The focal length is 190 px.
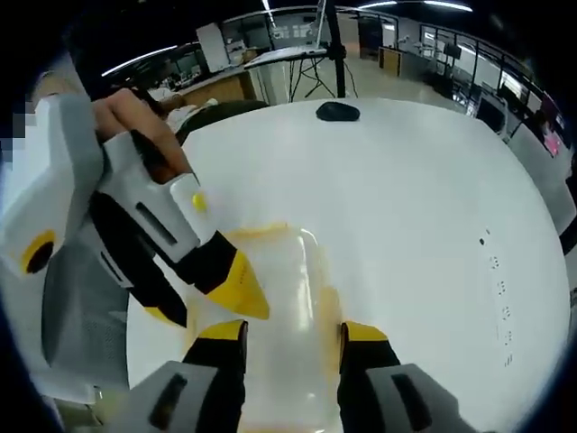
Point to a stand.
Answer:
(339, 68)

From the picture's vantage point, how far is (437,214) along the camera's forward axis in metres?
0.22

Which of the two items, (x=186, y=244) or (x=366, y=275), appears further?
(x=366, y=275)

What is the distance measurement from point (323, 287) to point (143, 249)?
175 mm

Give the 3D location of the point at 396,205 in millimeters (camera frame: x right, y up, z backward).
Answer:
(150, 36, -238)

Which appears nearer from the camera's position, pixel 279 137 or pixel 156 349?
pixel 156 349

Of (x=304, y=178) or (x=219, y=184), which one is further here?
(x=219, y=184)

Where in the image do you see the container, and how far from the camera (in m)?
(288, 289), 0.205 m

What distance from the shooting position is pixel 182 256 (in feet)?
0.25

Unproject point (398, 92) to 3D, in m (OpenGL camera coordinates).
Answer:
(1.749, 2.241, -2.092)

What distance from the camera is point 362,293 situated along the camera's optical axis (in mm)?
188

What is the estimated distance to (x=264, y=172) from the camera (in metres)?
0.31

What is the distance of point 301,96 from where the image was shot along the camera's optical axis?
1509 mm

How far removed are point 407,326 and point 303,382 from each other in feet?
0.41

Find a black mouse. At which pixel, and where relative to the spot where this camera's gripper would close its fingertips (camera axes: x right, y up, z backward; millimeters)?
(337, 112), offset (97, 325, -235)

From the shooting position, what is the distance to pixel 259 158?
13.18 inches

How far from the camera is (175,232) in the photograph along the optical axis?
0.230ft

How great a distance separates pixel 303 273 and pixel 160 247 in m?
0.16

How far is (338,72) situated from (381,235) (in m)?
0.74

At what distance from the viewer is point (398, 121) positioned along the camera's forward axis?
35.6 centimetres
